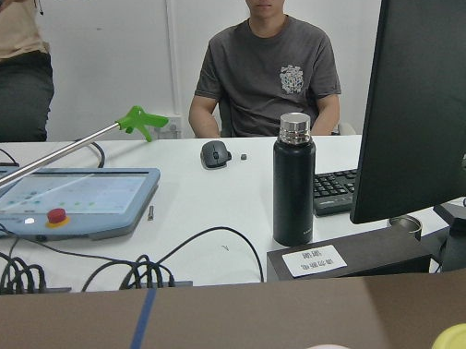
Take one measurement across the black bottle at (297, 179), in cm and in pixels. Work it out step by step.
Actual size: about 6.5 cm
Endpoints: (273, 179), (313, 179)
Size in pixels = 313 - 273 = 40 px
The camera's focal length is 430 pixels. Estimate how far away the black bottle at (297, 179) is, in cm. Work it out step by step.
Depth = focal length * actual size / size in pixels = 430 * 6.5 / 40 = 69.9 cm
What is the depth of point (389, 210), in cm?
58.3
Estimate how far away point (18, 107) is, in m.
1.227
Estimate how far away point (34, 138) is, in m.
1.234
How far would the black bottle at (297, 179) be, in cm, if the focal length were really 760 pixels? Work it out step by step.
Depth = focal length * actual size / size in pixels = 760 * 6.5 / 40 = 123.5 cm
